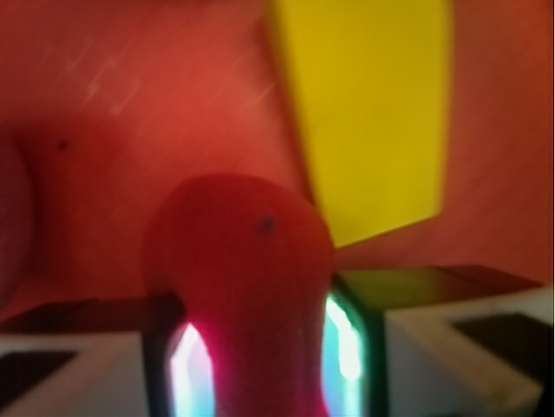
Q: How much distance lies between point 521,255 and point 81,260, point to point?
(A) 71 millimeters
(B) 247 millimeters
(C) 132 millimeters
A: C
Q: How much distance lies between point 72,198 and point 73,239, point to point?
A: 11 millimeters
Q: How much distance lies between point 51,182 and point 39,177, point to point?
A: 4 millimeters
Q: What's the camera depth reading for point 521,255?
(A) 83 millimeters
(B) 289 millimeters
(C) 155 millimeters
A: A
Q: What's the range from the camera to point 72,198?
(A) 162 millimeters
(B) 75 millimeters
A: B
Q: From the camera, how far is point 39,177?
(A) 73 millimeters
(B) 149 millimeters
A: A
Q: Point 51,182: less than 30 millimeters from camera?
(A) Yes
(B) No
A: B
Q: How far away from the viewer does point 81,260 sit?
(A) 145 millimeters
(B) 78 millimeters
(C) 271 millimeters
A: B
